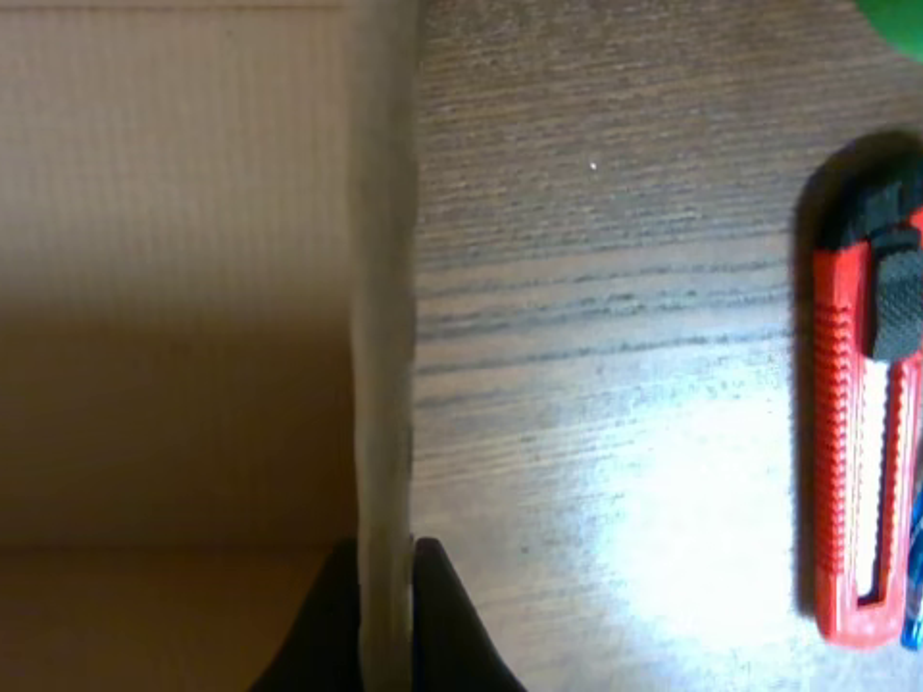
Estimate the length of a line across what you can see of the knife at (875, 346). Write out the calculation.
Real span ~ 14.4 cm
Opposite edges: (821, 634), (912, 152)
Apparent span = sqrt((912 - 821)**2 + (634 - 152)**2) = 491 px
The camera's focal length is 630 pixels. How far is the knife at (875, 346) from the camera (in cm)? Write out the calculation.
Distance = focal length * real span / apparent span = 630 * 14.4 / 491 = 18.5 cm
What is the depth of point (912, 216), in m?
0.153
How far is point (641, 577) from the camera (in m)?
0.187
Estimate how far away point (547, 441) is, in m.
0.173
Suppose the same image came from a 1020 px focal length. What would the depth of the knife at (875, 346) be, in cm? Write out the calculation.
Distance = focal length * real span / apparent span = 1020 * 14.4 / 491 = 29.9 cm
